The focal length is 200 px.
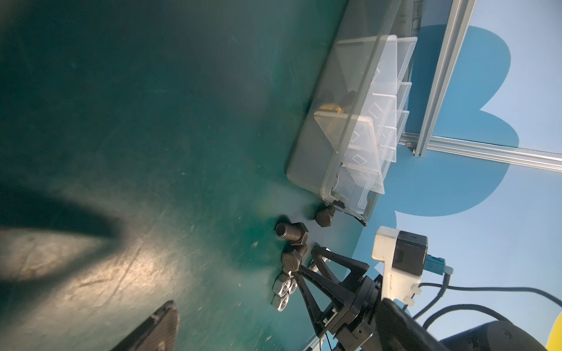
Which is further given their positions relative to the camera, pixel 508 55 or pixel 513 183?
pixel 513 183

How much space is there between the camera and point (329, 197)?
0.170 m

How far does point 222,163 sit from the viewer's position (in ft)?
0.420

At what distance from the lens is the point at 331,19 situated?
0.175 meters

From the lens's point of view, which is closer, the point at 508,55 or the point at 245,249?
the point at 245,249

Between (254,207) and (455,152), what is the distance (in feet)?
2.448

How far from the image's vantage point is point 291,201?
21.6 cm

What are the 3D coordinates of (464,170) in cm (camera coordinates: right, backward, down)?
(57.6, -63.0, -1.3)

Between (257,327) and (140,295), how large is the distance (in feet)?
0.595

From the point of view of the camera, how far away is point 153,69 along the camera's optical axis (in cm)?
8.5

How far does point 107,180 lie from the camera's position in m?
0.083

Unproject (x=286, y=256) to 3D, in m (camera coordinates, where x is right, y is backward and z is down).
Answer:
(0.006, -0.233, 0.090)

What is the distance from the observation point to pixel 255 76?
0.422 ft

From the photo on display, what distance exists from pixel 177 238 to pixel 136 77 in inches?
3.18

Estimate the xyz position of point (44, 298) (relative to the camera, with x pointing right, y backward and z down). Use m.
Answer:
(-0.095, -0.076, 0.046)

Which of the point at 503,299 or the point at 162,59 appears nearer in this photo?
the point at 162,59

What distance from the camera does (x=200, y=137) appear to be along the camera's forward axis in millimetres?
110

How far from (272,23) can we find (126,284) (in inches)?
6.41

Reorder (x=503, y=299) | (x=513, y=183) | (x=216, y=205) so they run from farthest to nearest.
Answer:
(x=513, y=183) → (x=503, y=299) → (x=216, y=205)

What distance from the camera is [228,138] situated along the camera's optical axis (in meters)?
0.126

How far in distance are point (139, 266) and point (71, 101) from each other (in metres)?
0.078

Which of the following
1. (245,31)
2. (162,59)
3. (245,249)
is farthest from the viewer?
(245,249)
